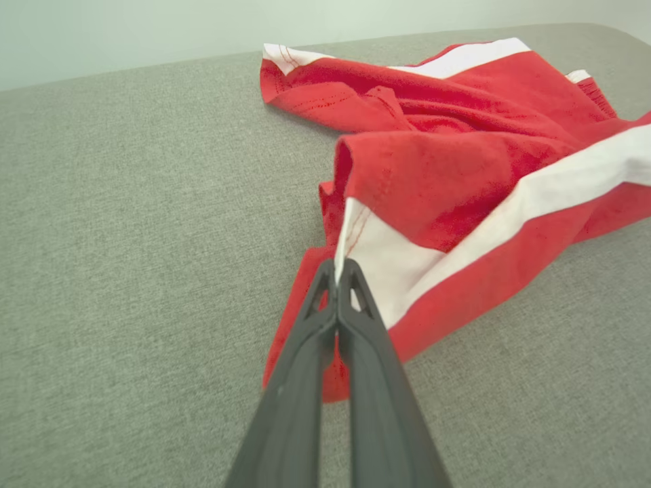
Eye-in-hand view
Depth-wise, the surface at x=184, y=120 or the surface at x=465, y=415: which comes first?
Going with the surface at x=465, y=415.

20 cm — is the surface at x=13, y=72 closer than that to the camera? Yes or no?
No

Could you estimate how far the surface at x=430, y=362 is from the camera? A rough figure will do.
15 cm, roughly.

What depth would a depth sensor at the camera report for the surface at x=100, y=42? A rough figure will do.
About 38 cm from the camera.

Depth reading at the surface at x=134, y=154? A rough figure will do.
Close to 20 cm.

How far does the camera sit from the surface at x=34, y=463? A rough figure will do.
12 cm, roughly.

